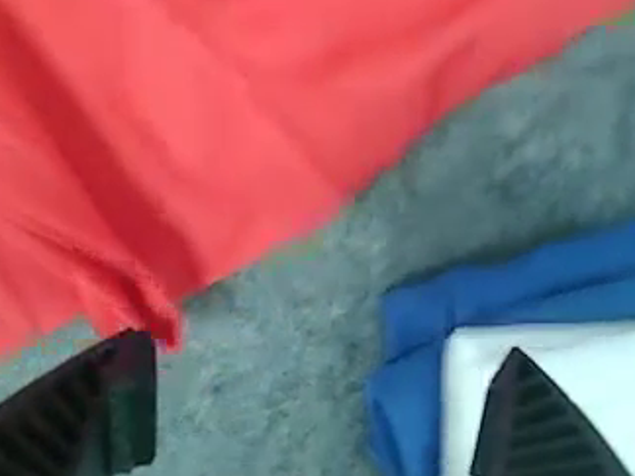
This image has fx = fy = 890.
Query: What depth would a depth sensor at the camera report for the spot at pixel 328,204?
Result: 0.228 meters
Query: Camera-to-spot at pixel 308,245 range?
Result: 0.230 meters
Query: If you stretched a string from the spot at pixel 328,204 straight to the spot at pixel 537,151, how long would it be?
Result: 0.055 meters
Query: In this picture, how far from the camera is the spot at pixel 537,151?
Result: 0.236 meters
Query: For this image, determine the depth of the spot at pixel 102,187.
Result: 0.213 meters
